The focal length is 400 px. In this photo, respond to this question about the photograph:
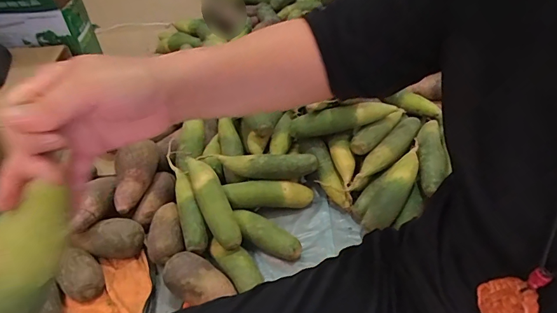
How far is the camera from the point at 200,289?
722 mm

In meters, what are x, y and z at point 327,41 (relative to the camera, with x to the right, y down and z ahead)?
(0.043, -0.101, 0.354)

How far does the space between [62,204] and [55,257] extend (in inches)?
1.72

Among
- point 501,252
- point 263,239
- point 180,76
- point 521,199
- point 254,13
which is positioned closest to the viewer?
point 521,199

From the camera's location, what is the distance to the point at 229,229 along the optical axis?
0.779 metres

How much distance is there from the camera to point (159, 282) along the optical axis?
820 millimetres

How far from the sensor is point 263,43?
357mm

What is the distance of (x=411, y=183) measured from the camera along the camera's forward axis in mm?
819

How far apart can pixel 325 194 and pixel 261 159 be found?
0.169 m

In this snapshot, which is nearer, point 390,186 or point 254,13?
point 390,186

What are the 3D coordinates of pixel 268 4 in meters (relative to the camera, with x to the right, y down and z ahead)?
(-0.039, -0.561, 1.498)

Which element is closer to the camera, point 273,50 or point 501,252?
point 501,252

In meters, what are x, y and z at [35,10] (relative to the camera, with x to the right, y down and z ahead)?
(-0.669, -0.402, 1.114)

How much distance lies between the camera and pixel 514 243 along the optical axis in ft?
0.797

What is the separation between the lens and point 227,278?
0.742 meters

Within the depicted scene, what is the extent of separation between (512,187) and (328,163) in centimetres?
68.8

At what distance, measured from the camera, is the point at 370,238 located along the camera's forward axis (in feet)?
1.486

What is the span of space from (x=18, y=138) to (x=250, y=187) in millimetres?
642

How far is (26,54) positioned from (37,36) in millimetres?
111

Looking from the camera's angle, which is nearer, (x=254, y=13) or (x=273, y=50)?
(x=273, y=50)

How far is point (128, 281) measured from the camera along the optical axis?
80.7cm

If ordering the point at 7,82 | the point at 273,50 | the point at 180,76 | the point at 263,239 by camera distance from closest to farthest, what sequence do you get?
the point at 180,76 → the point at 273,50 → the point at 263,239 → the point at 7,82

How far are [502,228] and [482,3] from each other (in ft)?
0.451
